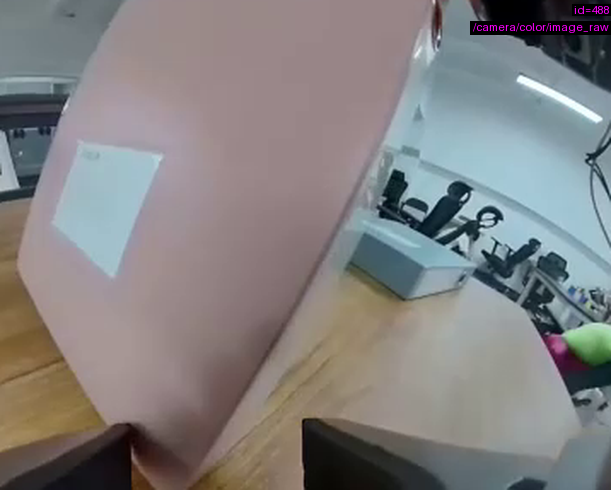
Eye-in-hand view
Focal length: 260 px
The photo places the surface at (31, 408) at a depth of 6.7 cm.
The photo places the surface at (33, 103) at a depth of 34.7 cm.
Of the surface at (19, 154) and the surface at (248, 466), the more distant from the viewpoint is the surface at (19, 154).
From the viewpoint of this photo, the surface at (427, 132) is 476.1 cm away.
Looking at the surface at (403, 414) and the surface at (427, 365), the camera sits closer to the surface at (403, 414).
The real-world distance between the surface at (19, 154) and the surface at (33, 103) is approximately 714.1 cm.
